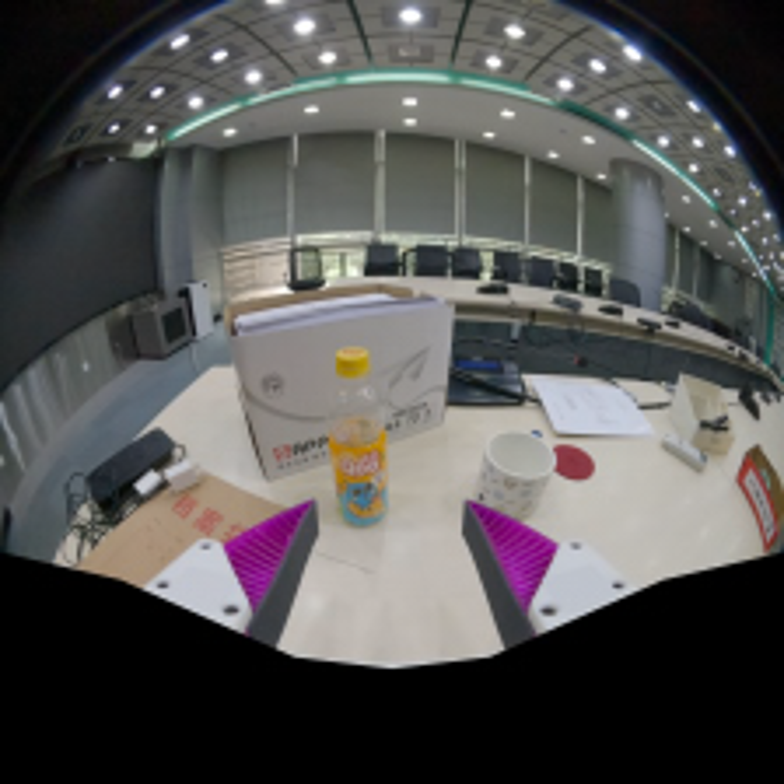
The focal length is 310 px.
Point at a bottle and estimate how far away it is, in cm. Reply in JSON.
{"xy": [358, 435], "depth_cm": 28.5}
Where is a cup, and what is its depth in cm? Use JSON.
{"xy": [512, 484], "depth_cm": 32.0}
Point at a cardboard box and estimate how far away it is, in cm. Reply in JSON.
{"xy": [288, 376], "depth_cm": 35.6}
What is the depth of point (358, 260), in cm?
471.3
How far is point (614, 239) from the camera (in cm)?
332.1
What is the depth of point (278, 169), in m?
3.728
